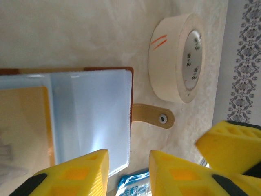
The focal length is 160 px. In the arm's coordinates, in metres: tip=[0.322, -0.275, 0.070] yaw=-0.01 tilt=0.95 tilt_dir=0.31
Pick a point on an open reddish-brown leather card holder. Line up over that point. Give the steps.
Open reddish-brown leather card holder: pixel (89, 110)
Where the gripper would land: (80, 137)
Error right in the image: about 0.010 m
Error up in the image: about 0.019 m
Image right, in the arm's axes = (cos(yaw), sin(yaw)) = (cos(-0.01), sin(-0.01)) = (1.000, -0.010)
Image up, in the arm's axes = (-sin(yaw), cos(yaw)) = (0.010, 1.000)
Move = error right * image right + error up * image up = 0.010 * (1.000, -0.010) + 0.019 * (0.010, 1.000) = (0.010, 0.019) m
Target = tip + move = (0.322, -0.275) + (0.010, 0.019) = (0.332, -0.256) m
Distance to move = sqrt(0.010^2 + 0.019^2) = 0.021 m
Lined up already (within 0.02 m)? 0.021 >= 0.02, so no
